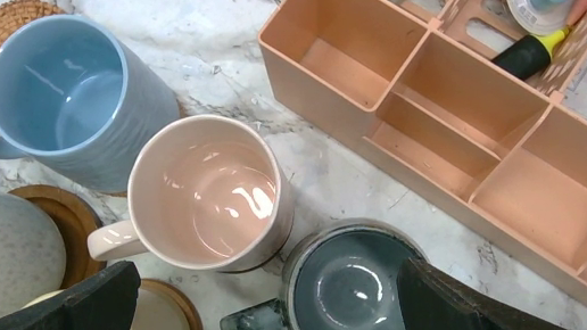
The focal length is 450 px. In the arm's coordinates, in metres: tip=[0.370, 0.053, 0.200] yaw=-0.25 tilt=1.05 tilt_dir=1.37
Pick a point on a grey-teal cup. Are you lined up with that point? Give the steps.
Grey-teal cup: pixel (337, 305)
Where the gripper would land if lowered vertically: (285, 277)
Gap right in the image ≈ 0.030 m
Gap up in the image ≈ -0.017 m
Image right, in the arm's axes = (cos(yaw), sin(yaw)) = (cos(-0.25), sin(-0.25)) = (0.969, -0.247)
Image up, in the arm's axes = (-sin(yaw), cos(yaw)) = (0.247, 0.969)
Move = gap right × image right + gap up × image up = 0.030 × (0.969, -0.247) + (-0.017) × (0.247, 0.969) = (0.025, -0.024) m
New position = tip + move = (0.370, 0.053) + (0.025, -0.024) = (0.395, 0.029) m
Length of the move = √(0.025² + (-0.024)²) = 0.035 m
Lined up (within 0.02 m)? 0.035 ≥ 0.02, so no
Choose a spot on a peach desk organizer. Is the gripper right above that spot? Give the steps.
Peach desk organizer: pixel (324, 58)
Where the gripper would land if lowered vertically: (285, 277)
Gap right in the image ≈ 0.025 m
Gap up in the image ≈ 0.172 m
Image right, in the arm's axes = (cos(yaw), sin(yaw)) = (cos(-0.25), sin(-0.25)) = (0.969, -0.247)
Image up, in the arm's axes = (-sin(yaw), cos(yaw)) = (0.247, 0.969)
Move = gap right × image right + gap up × image up = 0.025 × (0.969, -0.247) + 0.172 × (0.247, 0.969) = (0.067, 0.160) m
New position = tip + move = (0.370, 0.053) + (0.067, 0.160) = (0.437, 0.213) m
Length of the move = √(0.067² + 0.160²) = 0.173 m
Lined up (within 0.02 m)? 0.173 ≥ 0.02, so no
